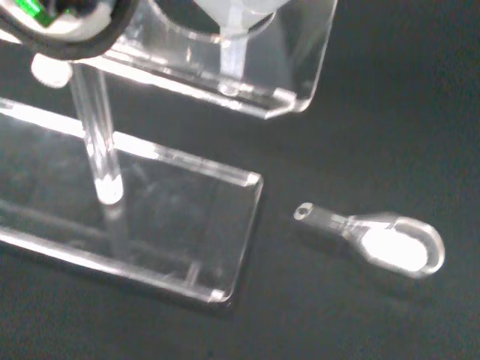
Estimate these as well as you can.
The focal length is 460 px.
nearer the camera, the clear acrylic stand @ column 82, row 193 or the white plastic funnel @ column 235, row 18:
The white plastic funnel.
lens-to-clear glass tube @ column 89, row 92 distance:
22.3 cm.
